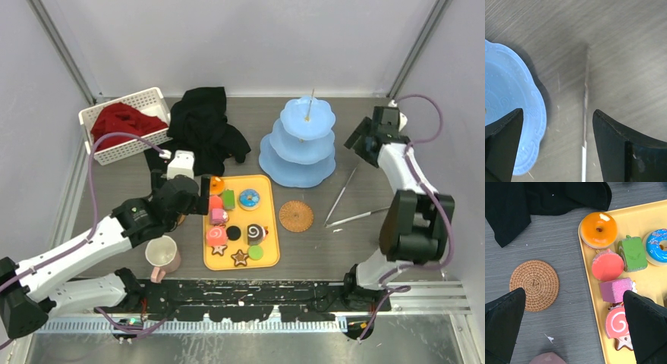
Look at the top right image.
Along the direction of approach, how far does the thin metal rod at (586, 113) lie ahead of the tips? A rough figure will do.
Looks like 6 cm.
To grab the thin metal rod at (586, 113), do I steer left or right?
It's right for the thin metal rod at (586, 113).
